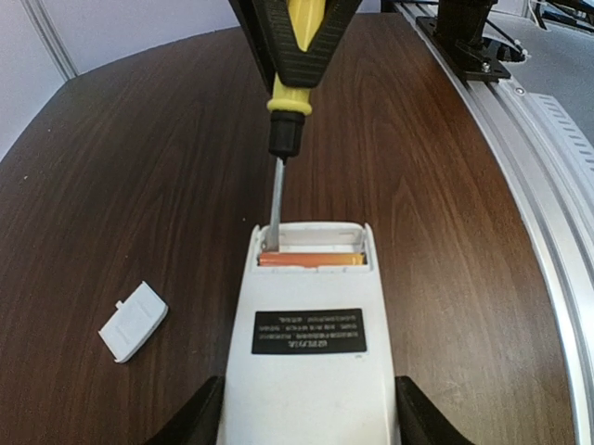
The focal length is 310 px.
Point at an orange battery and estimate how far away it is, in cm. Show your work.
Location: (269, 259)
Opposite edges: (259, 259), (364, 260)
Apparent size = sqrt((364 - 259)^2 + (260 - 259)^2) = 105 px
True size ≈ 4.0 cm
Depth = focal length * true size / apparent size = 310 * 4.0 / 105 = 11.8 cm
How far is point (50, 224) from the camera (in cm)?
24.0
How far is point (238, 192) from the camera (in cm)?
22.5
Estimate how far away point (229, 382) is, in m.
0.085
